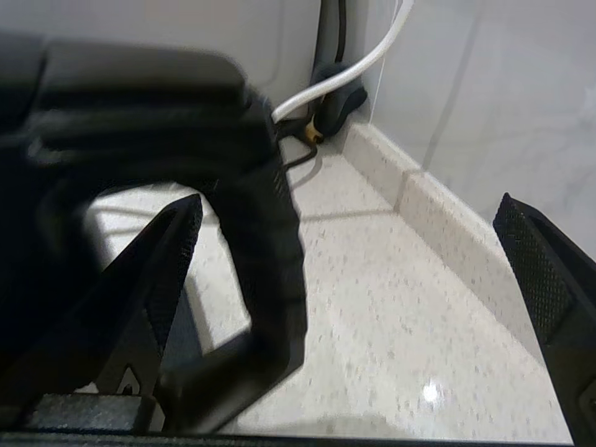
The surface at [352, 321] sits 10.6 inches from the camera.
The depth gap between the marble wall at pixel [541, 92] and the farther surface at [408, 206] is 4.4 inches.
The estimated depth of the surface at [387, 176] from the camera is 14.6 inches.
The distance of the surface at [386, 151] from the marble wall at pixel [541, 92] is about 6.0 inches.
